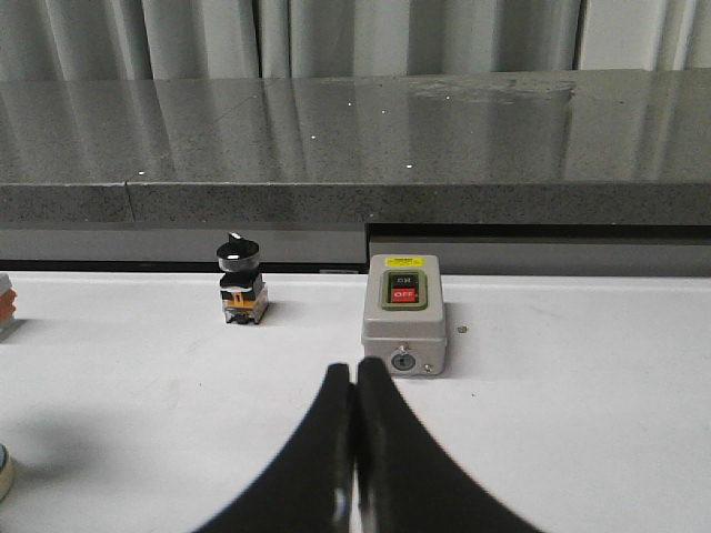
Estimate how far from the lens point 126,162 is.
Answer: Around 57.5 cm.
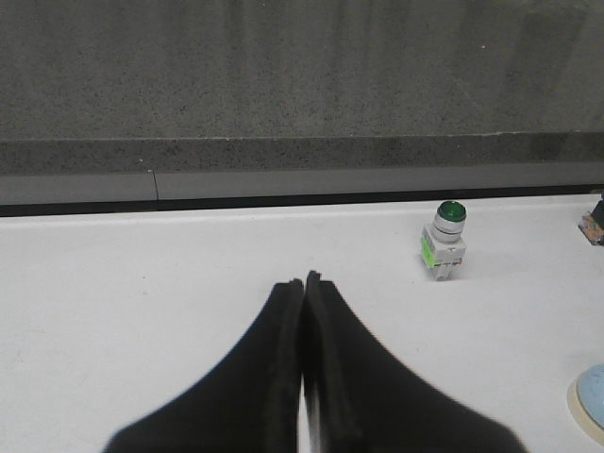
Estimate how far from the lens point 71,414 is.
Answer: Around 34.1 cm.
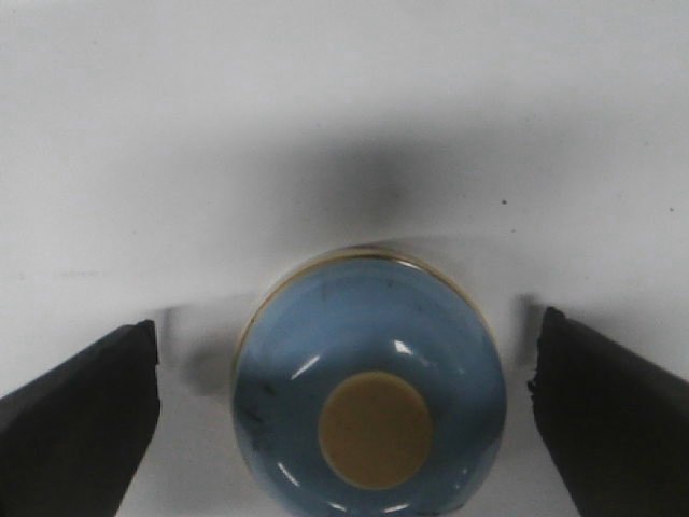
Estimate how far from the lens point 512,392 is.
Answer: Around 13.6 cm.
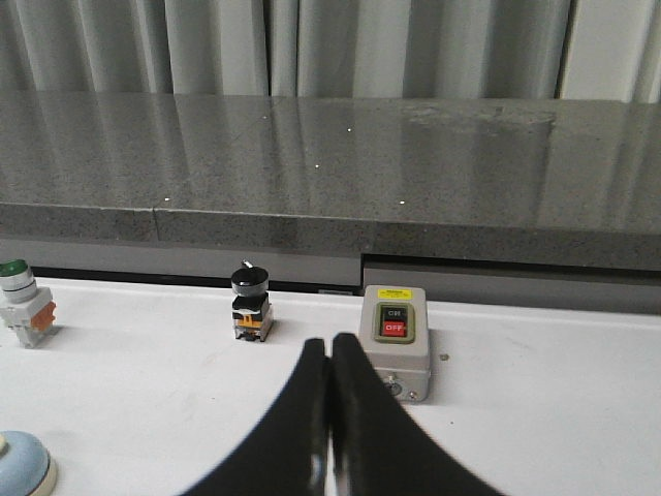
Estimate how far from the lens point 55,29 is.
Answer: Around 113.4 cm.
